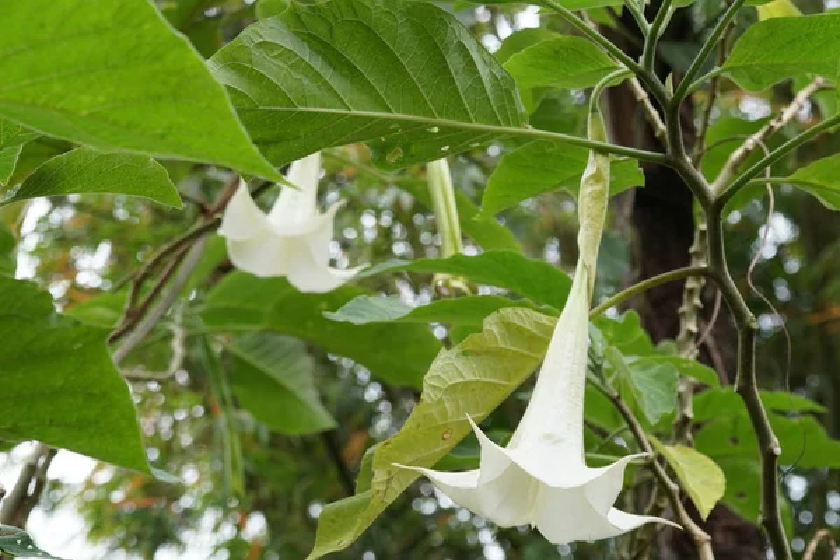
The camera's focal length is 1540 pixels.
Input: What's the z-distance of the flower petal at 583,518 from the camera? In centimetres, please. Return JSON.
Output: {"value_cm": 83.4}
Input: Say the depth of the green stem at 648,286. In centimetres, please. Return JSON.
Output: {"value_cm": 96.9}
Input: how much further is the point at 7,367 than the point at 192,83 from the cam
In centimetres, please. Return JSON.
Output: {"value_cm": 22.1}
